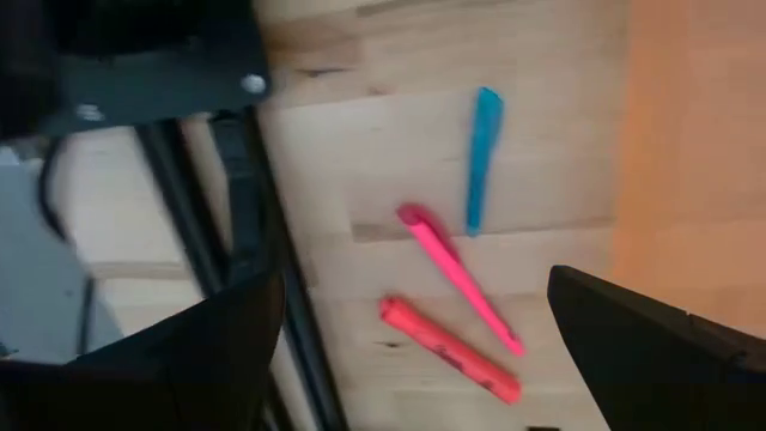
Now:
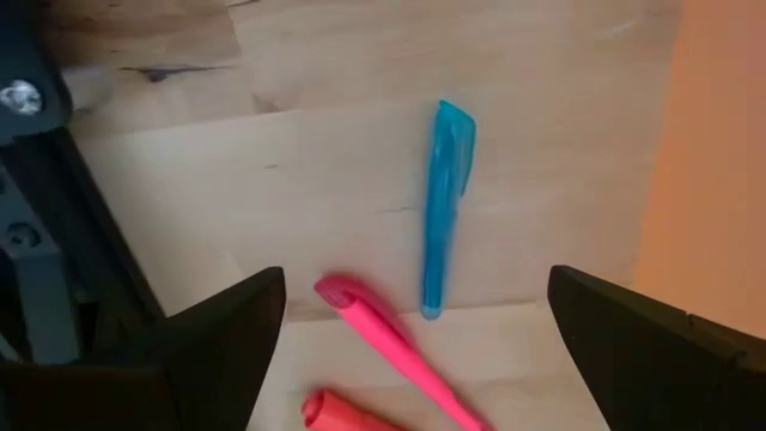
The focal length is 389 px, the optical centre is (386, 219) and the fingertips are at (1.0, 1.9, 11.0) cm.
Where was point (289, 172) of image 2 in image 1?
[384, 134]
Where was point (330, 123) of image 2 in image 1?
[413, 103]
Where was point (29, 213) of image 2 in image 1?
[242, 150]
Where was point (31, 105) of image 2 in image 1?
[258, 88]
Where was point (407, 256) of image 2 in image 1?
[458, 193]
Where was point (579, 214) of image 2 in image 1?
[575, 162]
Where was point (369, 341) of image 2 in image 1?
[429, 254]
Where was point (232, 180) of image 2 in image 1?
[349, 138]
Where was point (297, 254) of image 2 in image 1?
[384, 189]
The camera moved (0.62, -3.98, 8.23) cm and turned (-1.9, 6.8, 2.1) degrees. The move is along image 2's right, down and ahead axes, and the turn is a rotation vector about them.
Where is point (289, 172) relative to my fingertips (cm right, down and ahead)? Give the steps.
Match in image 1: (384, 134)
Lens distortion: small
With the camera's turn undone = (384, 134) rotated by (1.9, -6.8, -2.1) degrees = (334, 121)
Disparity in y = 121 - 172 = -51 px
Pixels from centre = 121 - 219 = -98 px
Depth = (focal length * move down - pixels from centre * move ahead) / disparity = (389 * (-3.98) - (-98) * 8.23) / (-51) = (-1548.22 - (-806.54)) / (-51) = -741.68 / (-51) = 14.5 cm
Right of the camera = (x - centre x) * depth / focal length = (289 - 386) * 14.5 / 389 = -3.6 cm
Down from the camera = (y - centre y) * depth / focal length = (172 - 219) * 14.5 / 389 = -1.8 cm
From the fingertips = (right, down, depth) - fingertips = (-3.6, -1.8, 14.5) - (1.0, 1.9, 11.0) = (-4.6, -3.7, 3.5) cm
Would closing now pinch that exact spot? no
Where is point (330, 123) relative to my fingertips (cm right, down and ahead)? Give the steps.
Match in image 1: (413, 103)
Lens distortion: small
With the camera's turn undone = (413, 103) rotated by (1.9, -6.8, -2.1) degrees = (362, 89)
Disparity in y = 89 - 123 = -34 px
Pixels from centre = 89 - 219 = -130 px
Depth = (focal length * move down - pixels from centre * move ahead) / disparity = (389 * (-3.98) - (-130) * 8.23) / (-34) = (-1548.22 - (-1069.9)) / (-34) = -478.32 / (-34) = 14.1 cm
Right of the camera = (x - centre x) * depth / focal length = (330 - 386) * 14.1 / 389 = -2.0 cm
Down from the camera = (y - centre y) * depth / focal length = (123 - 219) * 14.1 / 389 = -3.5 cm
From the fingertips = (right, down, depth) - fingertips = (-2.0, -3.5, 14.1) - (1.0, 1.9, 11.0) = (-3.0, -5.4, 3.1) cm
Would closing now pinch that exact spot? no
